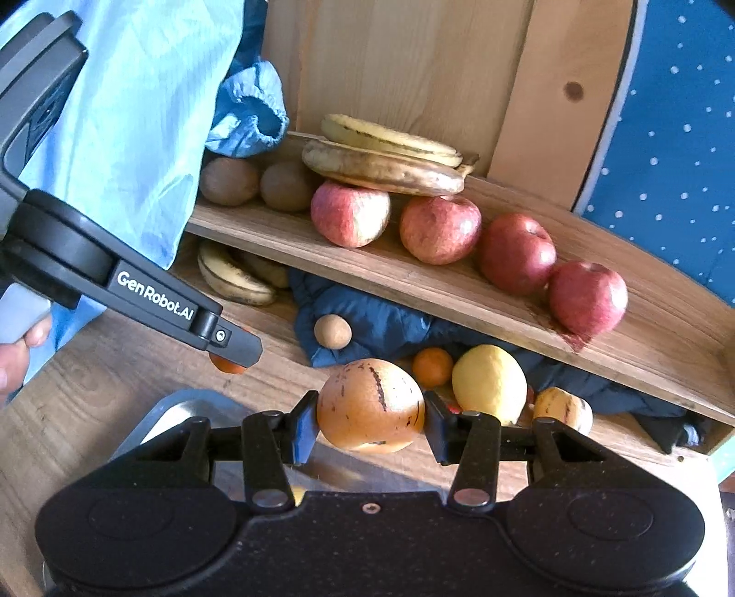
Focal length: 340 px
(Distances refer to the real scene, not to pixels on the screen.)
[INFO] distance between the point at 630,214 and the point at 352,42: 318mm.
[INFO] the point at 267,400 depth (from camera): 241mm.
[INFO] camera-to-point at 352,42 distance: 257mm.
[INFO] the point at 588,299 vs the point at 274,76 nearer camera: The point at 588,299.
